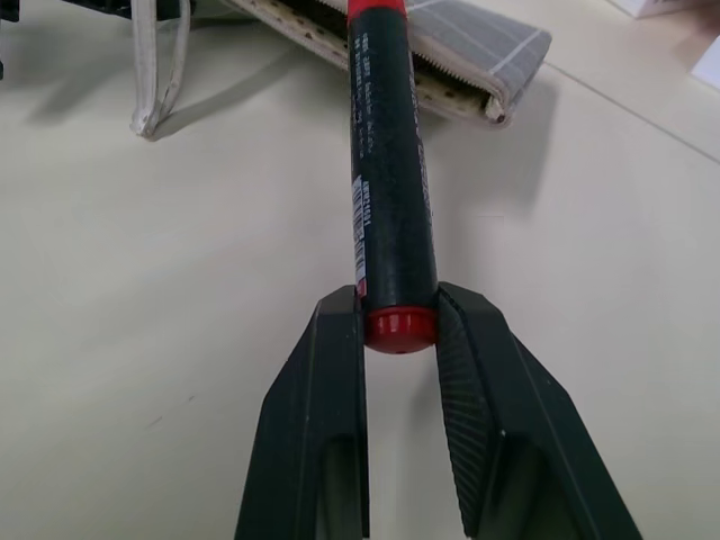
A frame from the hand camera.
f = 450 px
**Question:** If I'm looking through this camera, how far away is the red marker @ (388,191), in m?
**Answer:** Depth: 0.100 meters.

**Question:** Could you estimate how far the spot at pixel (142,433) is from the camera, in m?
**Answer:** Around 0.121 meters.

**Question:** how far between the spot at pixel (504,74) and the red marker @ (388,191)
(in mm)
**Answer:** It's about 93 millimeters.

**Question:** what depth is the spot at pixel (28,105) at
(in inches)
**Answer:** 7.5 inches.

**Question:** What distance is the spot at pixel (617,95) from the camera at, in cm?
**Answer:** About 29.2 centimeters.

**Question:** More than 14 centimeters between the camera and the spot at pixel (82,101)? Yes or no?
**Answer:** yes

